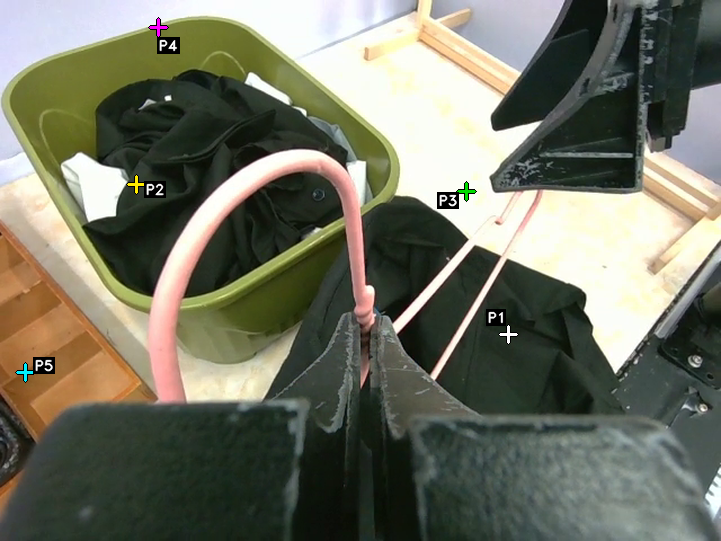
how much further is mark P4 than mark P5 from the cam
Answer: Approximately 0.112 m
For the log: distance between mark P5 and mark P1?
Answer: Approximately 0.471 m
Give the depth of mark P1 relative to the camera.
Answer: Approximately 0.464 m
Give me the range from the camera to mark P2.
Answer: Approximately 0.378 m
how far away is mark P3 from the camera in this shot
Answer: Approximately 0.631 m
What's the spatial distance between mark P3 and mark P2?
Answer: Approximately 0.428 m
